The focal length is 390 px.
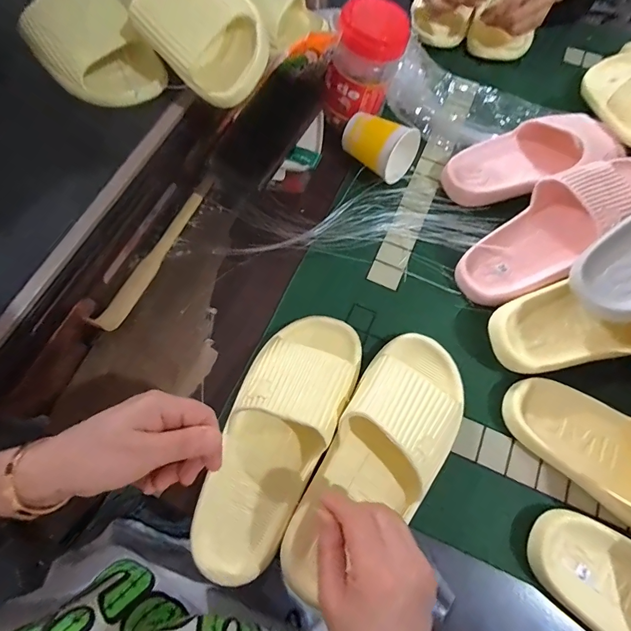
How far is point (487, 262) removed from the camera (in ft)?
1.514

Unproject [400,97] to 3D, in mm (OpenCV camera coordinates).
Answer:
(119, -307, 544)

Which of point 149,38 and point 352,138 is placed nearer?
point 149,38

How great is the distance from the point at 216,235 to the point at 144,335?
15.7cm

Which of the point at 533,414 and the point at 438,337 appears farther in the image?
the point at 438,337

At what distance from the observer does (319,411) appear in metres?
0.354

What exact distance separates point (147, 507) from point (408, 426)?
0.366m

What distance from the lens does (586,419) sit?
1.324 ft

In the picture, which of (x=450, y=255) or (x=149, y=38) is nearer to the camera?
(x=149, y=38)

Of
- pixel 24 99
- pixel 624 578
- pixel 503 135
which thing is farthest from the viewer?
pixel 503 135

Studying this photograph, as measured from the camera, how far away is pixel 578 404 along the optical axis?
40.4 centimetres

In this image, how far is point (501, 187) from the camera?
0.505m

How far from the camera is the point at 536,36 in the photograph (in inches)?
24.92

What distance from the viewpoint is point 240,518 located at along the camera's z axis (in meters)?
0.360

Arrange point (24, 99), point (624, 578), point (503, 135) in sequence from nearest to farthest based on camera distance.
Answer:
point (624, 578) → point (24, 99) → point (503, 135)

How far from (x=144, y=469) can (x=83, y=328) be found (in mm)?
221

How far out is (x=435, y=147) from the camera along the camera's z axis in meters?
0.557

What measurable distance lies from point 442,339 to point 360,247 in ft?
0.500

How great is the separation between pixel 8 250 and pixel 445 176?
527mm

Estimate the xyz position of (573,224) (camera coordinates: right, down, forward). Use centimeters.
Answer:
(30.3, -10.7, 45.4)

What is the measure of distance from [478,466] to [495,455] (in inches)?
0.86

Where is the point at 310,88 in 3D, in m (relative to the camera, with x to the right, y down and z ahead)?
(-0.007, -0.306, 0.522)

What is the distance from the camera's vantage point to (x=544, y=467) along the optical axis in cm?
40.2
